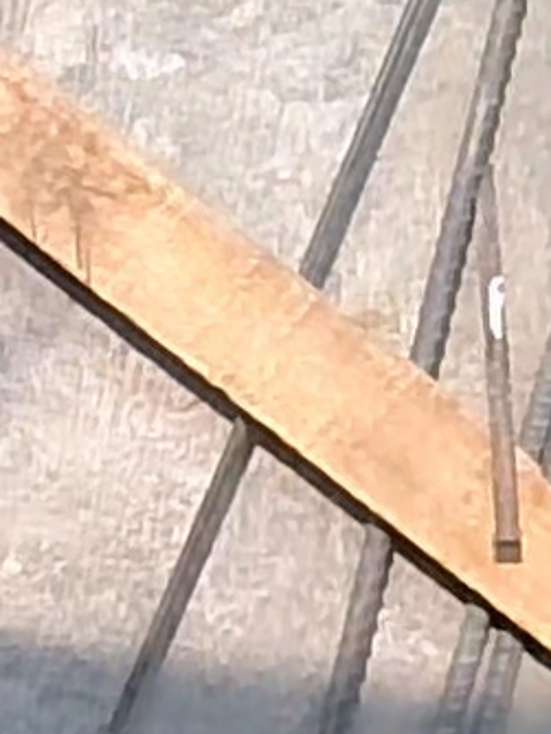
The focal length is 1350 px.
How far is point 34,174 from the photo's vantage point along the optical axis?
52.0cm

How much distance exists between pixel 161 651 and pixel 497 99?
27.0cm

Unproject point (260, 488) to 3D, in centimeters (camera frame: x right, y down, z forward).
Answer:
(-0.7, 5.1, 58.1)

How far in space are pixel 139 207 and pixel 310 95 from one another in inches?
3.99

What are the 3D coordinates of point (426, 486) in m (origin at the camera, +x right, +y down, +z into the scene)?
(0.058, 0.046, 0.534)

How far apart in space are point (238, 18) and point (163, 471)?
0.197m

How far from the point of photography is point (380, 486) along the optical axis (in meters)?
0.535

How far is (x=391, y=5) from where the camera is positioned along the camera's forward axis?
0.575m

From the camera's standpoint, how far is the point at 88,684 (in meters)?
0.580

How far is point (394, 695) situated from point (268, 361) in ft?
0.518

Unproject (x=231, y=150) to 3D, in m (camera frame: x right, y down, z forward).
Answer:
(-0.019, -0.093, 0.572)

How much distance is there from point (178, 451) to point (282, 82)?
0.164 m

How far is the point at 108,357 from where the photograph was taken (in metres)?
0.574

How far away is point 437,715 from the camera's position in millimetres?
576

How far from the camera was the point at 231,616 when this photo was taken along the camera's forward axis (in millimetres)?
581

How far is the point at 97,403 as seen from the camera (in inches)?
22.67

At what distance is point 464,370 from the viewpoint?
580 mm
